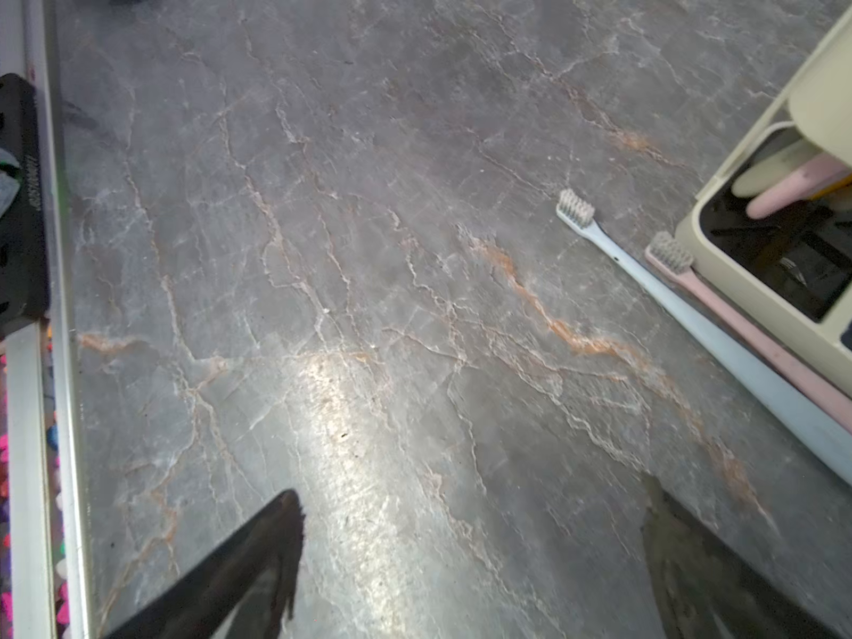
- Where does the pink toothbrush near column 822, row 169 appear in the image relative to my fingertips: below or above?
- above
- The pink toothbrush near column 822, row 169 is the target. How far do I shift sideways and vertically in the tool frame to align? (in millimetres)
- right: 127 mm, up: 73 mm
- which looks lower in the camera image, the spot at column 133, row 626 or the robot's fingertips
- the spot at column 133, row 626
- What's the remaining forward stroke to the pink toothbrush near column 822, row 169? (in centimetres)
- 7 cm
